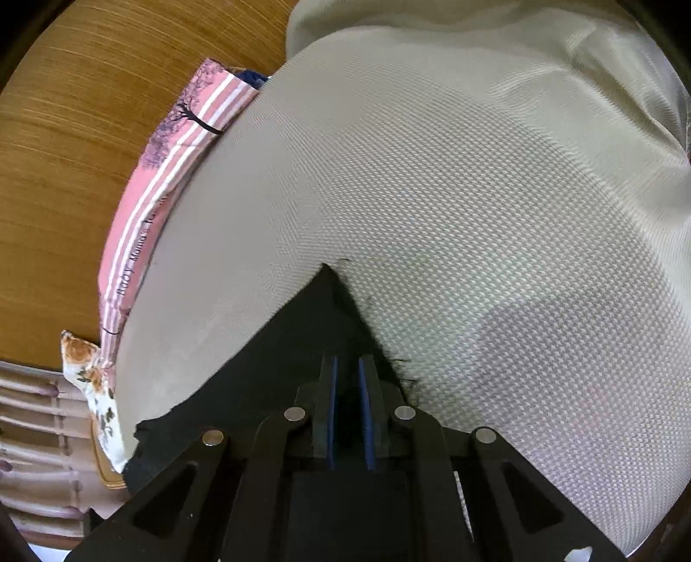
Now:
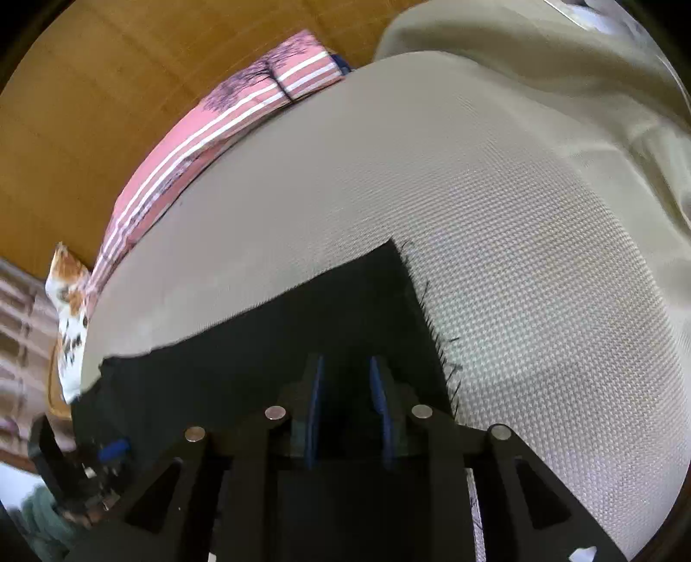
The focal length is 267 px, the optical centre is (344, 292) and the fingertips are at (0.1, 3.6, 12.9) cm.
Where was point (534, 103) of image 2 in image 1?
[457, 49]
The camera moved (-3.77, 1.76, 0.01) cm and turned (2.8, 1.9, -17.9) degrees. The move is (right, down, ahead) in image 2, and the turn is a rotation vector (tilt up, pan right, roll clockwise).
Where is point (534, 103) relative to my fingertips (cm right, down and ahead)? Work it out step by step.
In image 1: (457, 49)
Lens distortion: too large to triangulate
Depth by eye ~ 14.7 cm
Right of the camera ~ 17.2 cm
Down from the camera ~ -17.2 cm
Offset = (right, down, depth) - fingertips = (17.2, -17.2, 14.7) - (0.1, 3.6, 12.9) = (17.1, -20.8, 1.8) cm
Between the fingers? no
